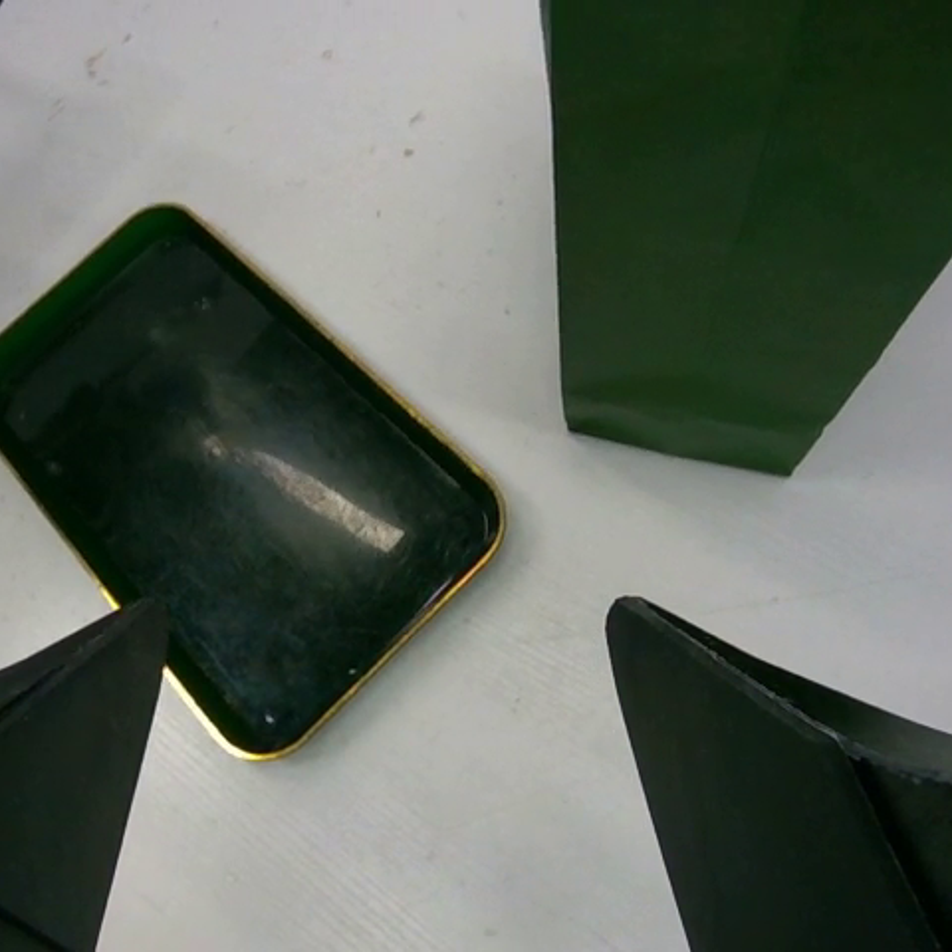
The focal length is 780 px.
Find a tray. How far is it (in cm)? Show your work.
Pixel: (238, 467)
Edges: (102, 583), (348, 356)
Apparent span = sqrt((348 - 102)**2 + (583 - 356)**2) = 335 px
Real span ~ 18.3 cm
Distance = focal length * real span / apparent span = 780 * 18.3 / 335 = 42.6 cm
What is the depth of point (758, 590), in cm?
36.5
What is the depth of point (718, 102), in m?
0.193
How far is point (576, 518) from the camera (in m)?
0.393
